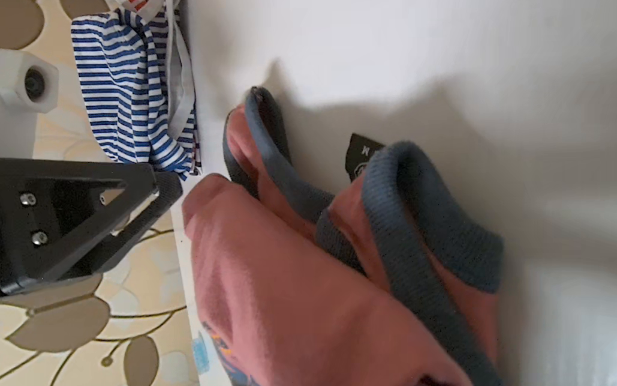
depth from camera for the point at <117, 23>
approx. 36.4cm
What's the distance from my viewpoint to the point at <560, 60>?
approx. 8.8cm
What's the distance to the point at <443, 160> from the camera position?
approx. 12.7cm
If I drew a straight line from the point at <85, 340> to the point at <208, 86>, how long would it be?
approx. 58.1cm
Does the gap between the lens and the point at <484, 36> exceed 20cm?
no
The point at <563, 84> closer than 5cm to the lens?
no
